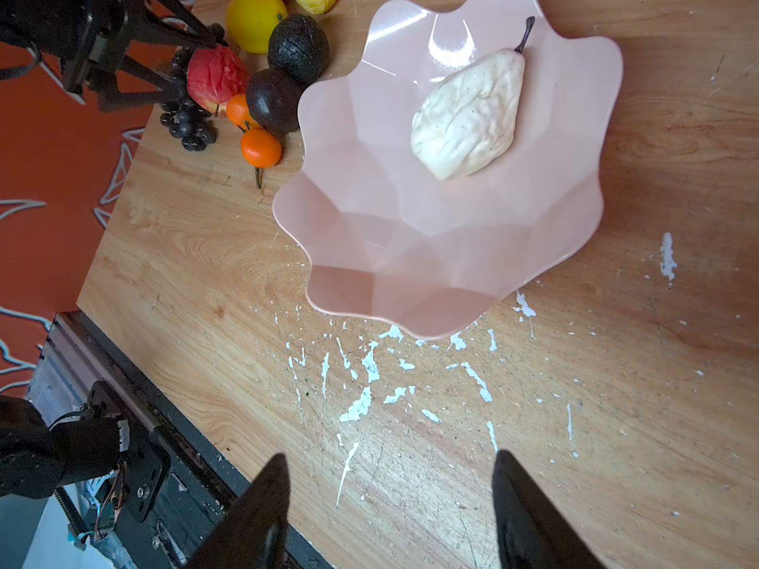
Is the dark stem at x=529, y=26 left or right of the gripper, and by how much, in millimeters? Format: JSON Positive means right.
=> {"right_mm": 97}
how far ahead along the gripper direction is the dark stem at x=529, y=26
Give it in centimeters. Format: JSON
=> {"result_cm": 21.5}
